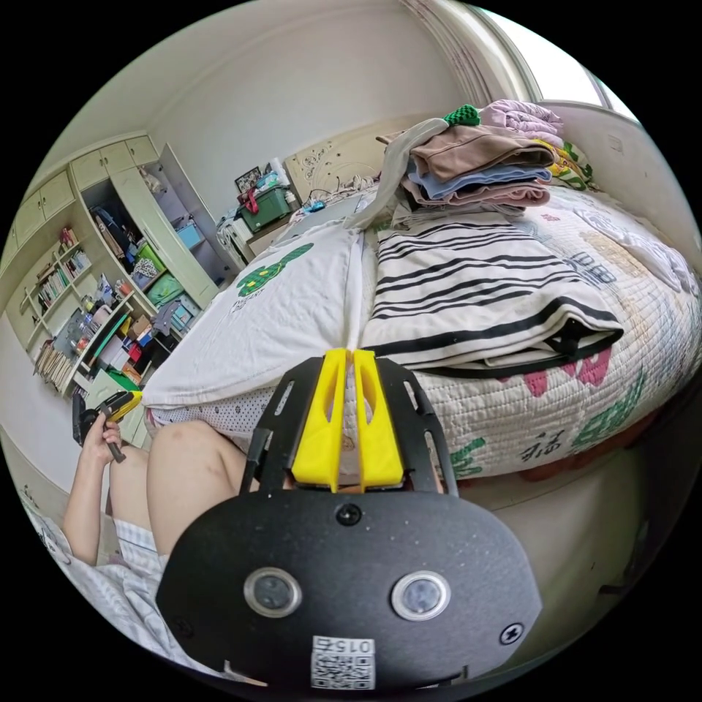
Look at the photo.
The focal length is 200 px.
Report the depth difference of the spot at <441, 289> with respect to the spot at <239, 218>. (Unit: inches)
-71.3
